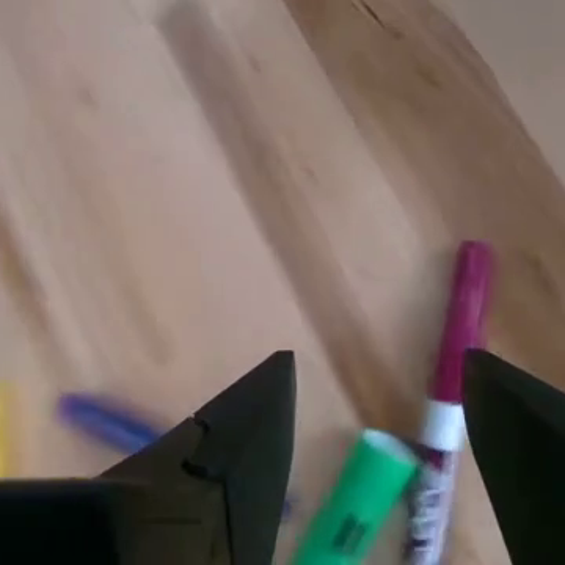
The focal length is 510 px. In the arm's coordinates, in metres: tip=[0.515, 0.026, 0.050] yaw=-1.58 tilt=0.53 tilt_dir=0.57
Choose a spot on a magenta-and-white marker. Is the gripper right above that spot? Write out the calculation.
Magenta-and-white marker: at (449, 361)
Where the gripper would land: (419, 355)
Gap right in the picture ≈ 0.010 m
Gap up in the picture ≈ -0.002 m
Picture right, in the arm's axes = (cos(yaw), sin(yaw)) = (cos(-1.58), sin(-1.58)) = (-0.009, -1.000)
Picture up, in the arm's axes = (-sin(yaw), cos(yaw)) = (1.000, -0.009)
Move = gap right × picture right + gap up × picture up = 0.010 × (-0.009, -1.000) + (-0.002) × (1.000, -0.009) = (-0.002, -0.010) m
Goal = tip + move = (0.515, 0.026) + (-0.002, -0.010) = (0.513, 0.016) m
Distance to move = √((-0.002)² + (-0.010)²) = 0.010 m
Lined up (within 0.02 m)? 0.010 < 0.02, so yes
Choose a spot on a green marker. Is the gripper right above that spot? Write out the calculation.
Green marker: at (358, 487)
Where the gripper would land: (419, 355)
Gap right in the picture ≈ -0.017 m
Gap up in the picture ≈ -0.038 m
Picture right, in the arm's axes = (cos(yaw), sin(yaw)) = (cos(-1.58), sin(-1.58)) = (-0.009, -1.000)
Picture up, in the arm's axes = (-sin(yaw), cos(yaw)) = (1.000, -0.009)
Move = gap right × picture right + gap up × picture up = -0.017 × (-0.009, -1.000) + (-0.038) × (1.000, -0.009) = (-0.038, 0.017) m
Goal = tip + move = (0.515, 0.026) + (-0.038, 0.017) = (0.477, 0.043) m
Distance to move = √((-0.038)² + 0.017²) = 0.042 m
Lined up (within 0.02 m)? 0.042 ≥ 0.02, so no
